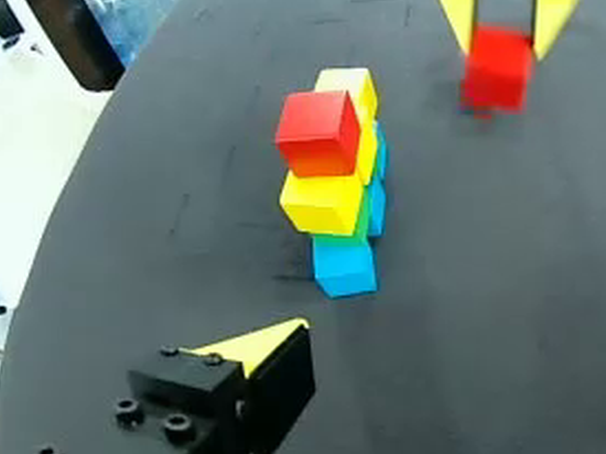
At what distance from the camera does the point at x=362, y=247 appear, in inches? 10.4 in
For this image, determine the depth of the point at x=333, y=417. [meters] 0.256 m
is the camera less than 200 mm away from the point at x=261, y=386 yep
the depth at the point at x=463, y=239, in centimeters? 27.8 cm
